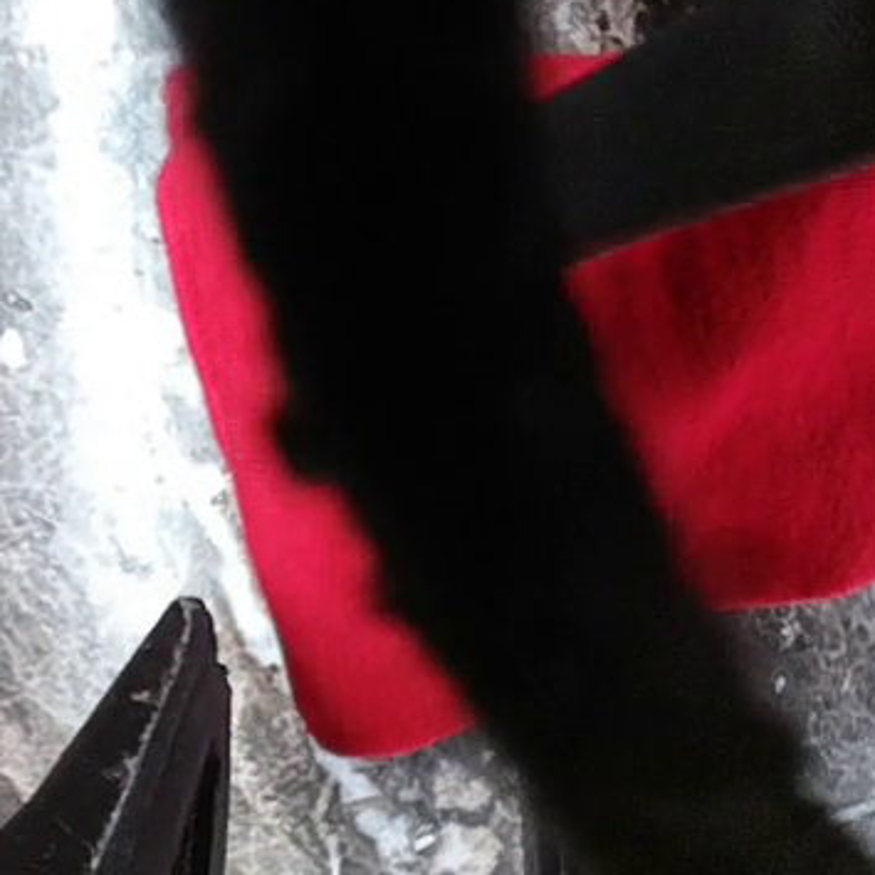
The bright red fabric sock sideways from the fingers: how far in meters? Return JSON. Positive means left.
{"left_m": -0.062}

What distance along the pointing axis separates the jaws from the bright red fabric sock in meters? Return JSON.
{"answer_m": 0.036}

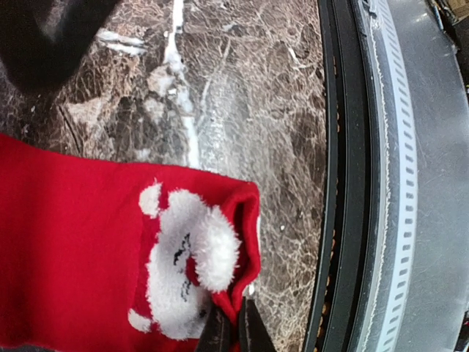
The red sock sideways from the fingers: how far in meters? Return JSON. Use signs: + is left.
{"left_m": 0.042}

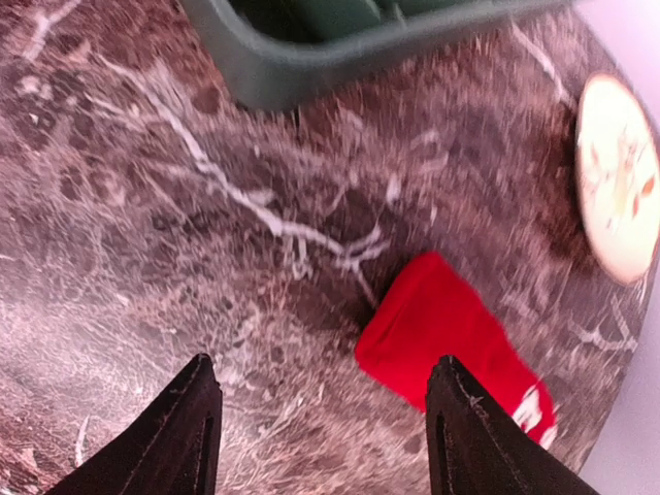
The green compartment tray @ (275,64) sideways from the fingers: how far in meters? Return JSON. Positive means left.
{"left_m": 0.016}

